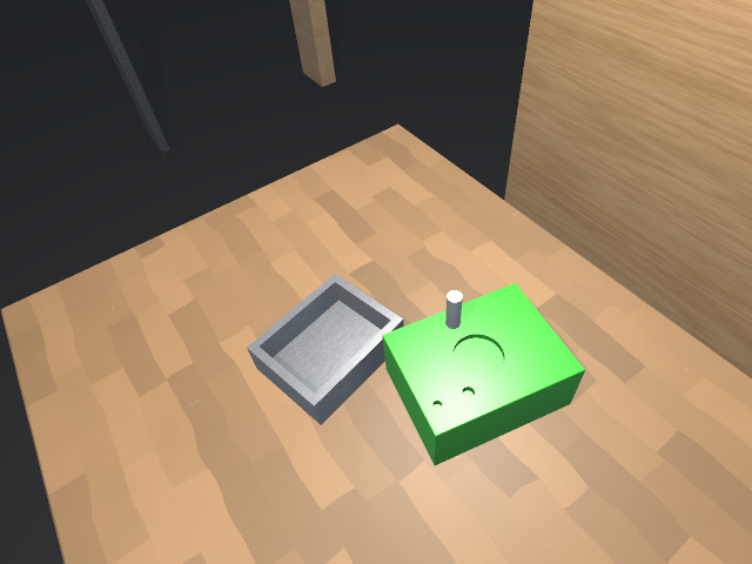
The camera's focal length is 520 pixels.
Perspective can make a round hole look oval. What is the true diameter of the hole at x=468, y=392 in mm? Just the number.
9
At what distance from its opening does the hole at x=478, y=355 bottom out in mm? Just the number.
5
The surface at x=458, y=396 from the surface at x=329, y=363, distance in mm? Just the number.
129
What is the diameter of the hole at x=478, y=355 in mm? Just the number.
39
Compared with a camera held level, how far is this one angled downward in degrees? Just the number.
49
